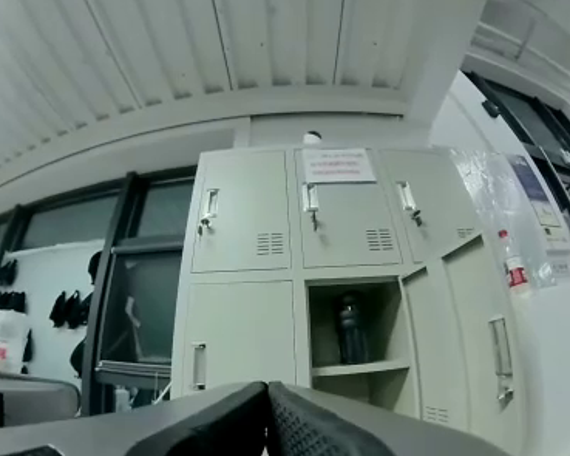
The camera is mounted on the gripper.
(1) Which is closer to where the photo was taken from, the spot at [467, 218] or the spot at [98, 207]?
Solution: the spot at [467, 218]
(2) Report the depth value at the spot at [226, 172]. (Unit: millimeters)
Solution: about 779 mm
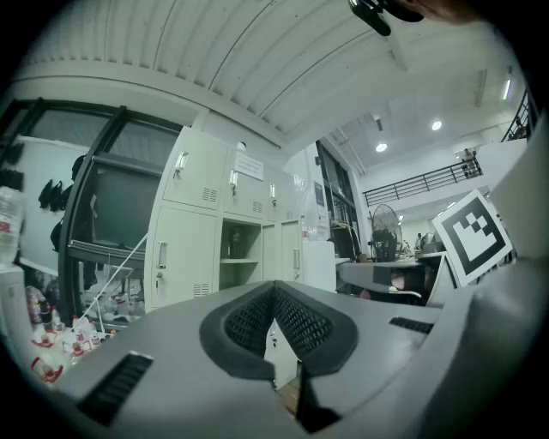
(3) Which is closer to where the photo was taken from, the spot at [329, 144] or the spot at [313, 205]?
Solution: the spot at [313, 205]
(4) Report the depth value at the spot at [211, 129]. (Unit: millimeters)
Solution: about 1222 mm
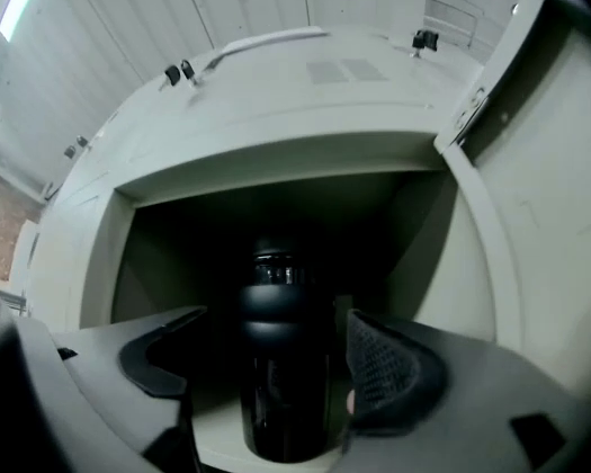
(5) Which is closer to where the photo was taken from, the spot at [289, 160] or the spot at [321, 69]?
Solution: the spot at [289, 160]
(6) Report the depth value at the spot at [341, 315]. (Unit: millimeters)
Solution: about 403 mm
